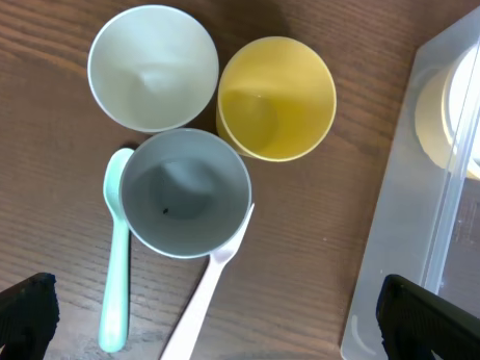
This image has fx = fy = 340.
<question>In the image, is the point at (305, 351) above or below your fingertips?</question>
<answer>below</answer>
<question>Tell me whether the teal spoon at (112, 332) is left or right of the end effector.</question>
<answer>left</answer>
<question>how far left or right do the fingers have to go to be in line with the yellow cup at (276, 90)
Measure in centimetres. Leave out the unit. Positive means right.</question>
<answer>5.2</answer>
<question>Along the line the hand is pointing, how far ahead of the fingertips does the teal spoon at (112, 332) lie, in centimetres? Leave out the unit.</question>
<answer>11.2</answer>
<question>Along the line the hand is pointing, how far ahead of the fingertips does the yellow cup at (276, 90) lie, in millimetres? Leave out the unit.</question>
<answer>204</answer>
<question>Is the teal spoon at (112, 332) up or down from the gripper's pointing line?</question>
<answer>down</answer>
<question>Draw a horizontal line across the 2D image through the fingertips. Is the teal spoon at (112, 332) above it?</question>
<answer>no</answer>
